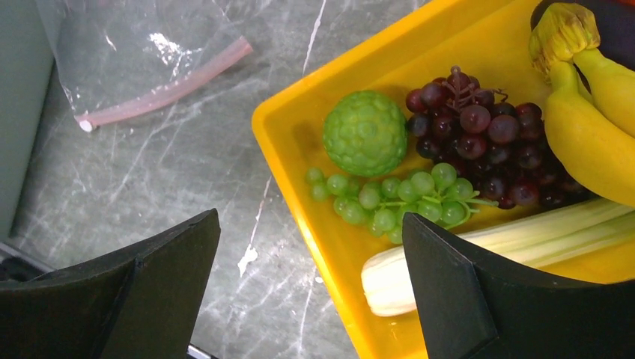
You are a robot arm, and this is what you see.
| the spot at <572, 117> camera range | 8 inches |
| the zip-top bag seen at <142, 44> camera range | 15 inches |
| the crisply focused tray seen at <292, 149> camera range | 12 inches |
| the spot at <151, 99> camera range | 15 inches |
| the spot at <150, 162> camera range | 15 inches |
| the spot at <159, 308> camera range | 4 inches |
